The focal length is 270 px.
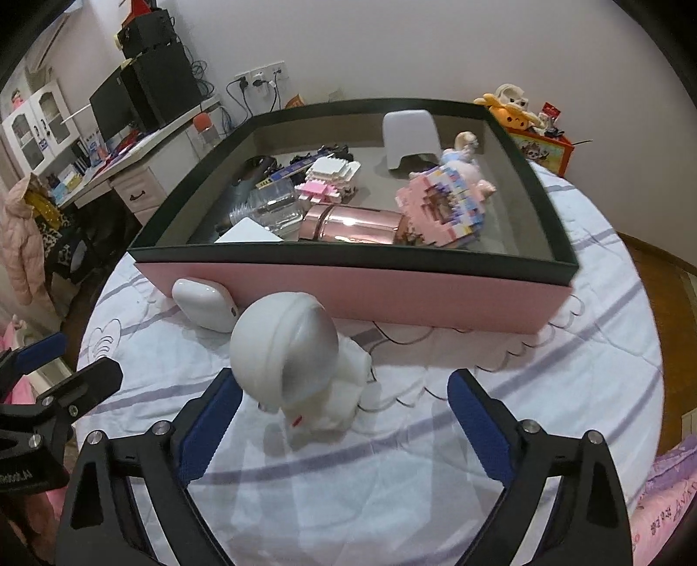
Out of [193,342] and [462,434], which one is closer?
[462,434]

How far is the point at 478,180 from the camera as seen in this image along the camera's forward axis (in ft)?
0.507

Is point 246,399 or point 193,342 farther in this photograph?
point 193,342

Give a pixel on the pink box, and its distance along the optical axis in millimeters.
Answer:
[349, 292], 132 millimeters

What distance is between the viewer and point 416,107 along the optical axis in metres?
0.227

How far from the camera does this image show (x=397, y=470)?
0.106 meters

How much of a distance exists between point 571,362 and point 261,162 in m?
0.324

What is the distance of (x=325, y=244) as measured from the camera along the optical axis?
0.111 m

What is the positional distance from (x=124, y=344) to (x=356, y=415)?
20.1 centimetres

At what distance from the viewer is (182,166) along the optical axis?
2.729 ft

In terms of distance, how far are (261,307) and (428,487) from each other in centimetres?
10.9

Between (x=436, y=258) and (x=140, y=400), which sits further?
(x=140, y=400)

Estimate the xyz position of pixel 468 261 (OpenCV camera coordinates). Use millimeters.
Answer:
(51, -15, 100)

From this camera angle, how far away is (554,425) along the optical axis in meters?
0.097

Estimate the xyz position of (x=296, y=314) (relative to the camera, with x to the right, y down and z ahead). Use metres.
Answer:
(-0.016, 0.005, 0.093)

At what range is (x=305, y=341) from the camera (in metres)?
0.090

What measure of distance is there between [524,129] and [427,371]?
0.920 m

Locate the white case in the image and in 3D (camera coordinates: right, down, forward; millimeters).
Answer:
(203, 309), at (-84, 7, 146)

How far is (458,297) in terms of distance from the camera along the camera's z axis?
0.117 metres
